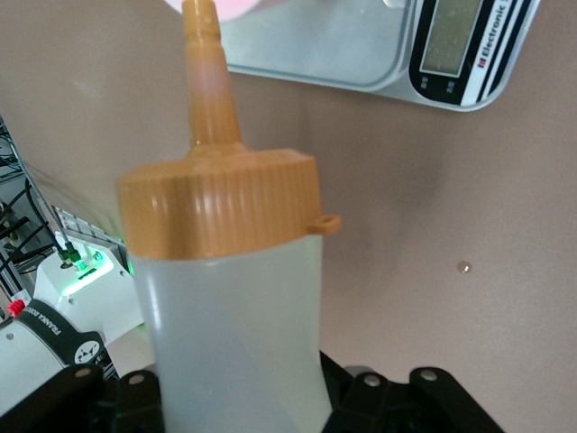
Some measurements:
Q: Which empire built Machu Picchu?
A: The Inca Empire
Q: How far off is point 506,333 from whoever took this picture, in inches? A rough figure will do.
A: 11
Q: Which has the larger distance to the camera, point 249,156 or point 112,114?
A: point 112,114
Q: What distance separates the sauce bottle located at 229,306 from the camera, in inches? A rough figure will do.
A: 4
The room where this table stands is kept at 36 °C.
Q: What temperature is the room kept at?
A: The room is kept at 36 °C.
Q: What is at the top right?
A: An electronic scale
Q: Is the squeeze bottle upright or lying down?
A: Upright
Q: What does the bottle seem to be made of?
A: It seems to be made of translucent plastic.
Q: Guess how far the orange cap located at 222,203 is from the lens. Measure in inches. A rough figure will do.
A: 3
